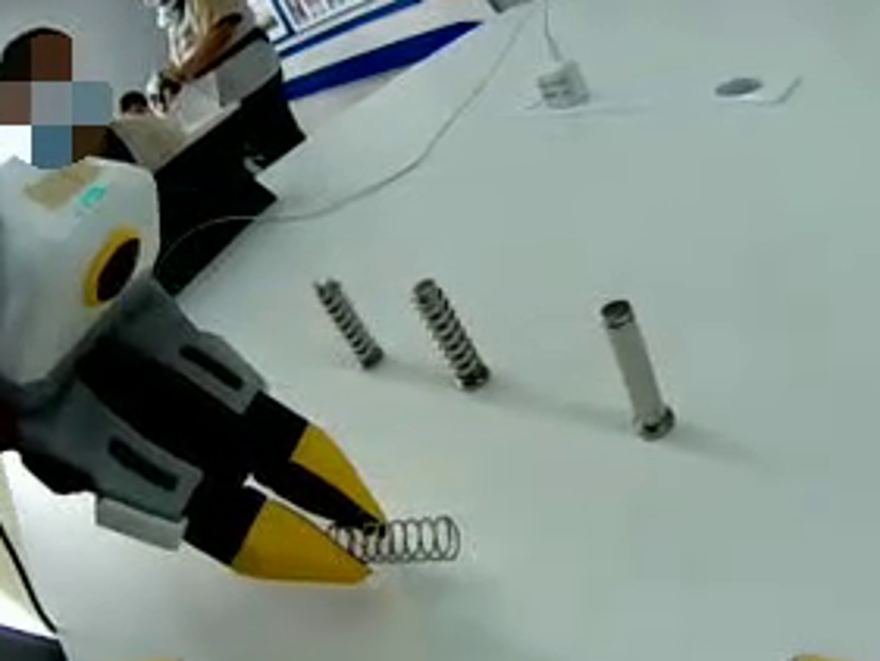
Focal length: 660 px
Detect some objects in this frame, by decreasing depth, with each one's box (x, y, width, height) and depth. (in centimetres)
white power adapter: [536, 60, 53, 50], 54.6 cm
metal cylinder: [601, 301, 72, 138], 24.1 cm

